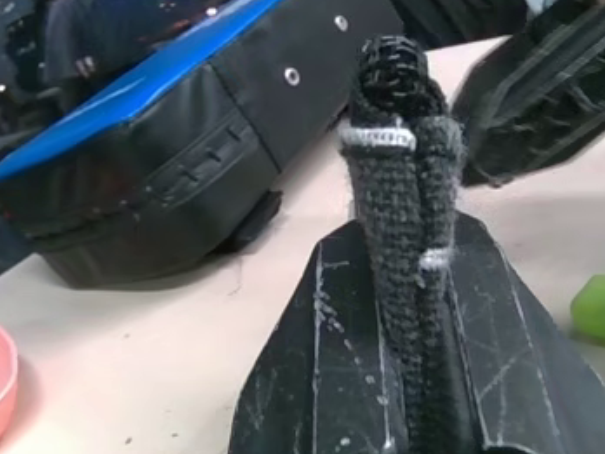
Where along the depth axis is the surface at (181, 251), counting from the camera?
[A] 62.7 centimetres
[B] 42.5 centimetres
[C] 92.6 centimetres
[B]
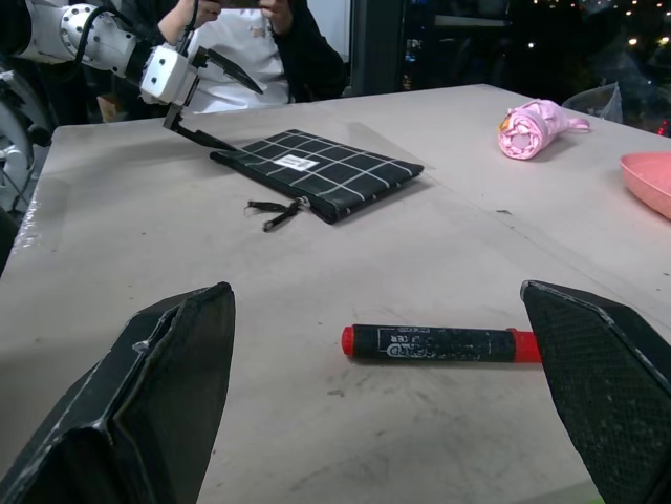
Where along the depth axis is the surface at (144, 221), counting from the camera?
[A] 37.1 centimetres
[B] 77.0 centimetres
[A]
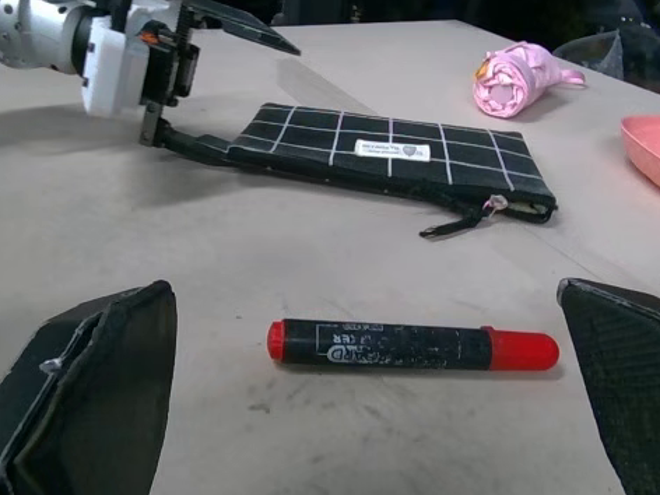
Where along the depth axis is the surface at (14, 372), counting from the camera?
[A] 9.0 centimetres
[B] 12.9 centimetres
[C] 6.3 centimetres
[C]
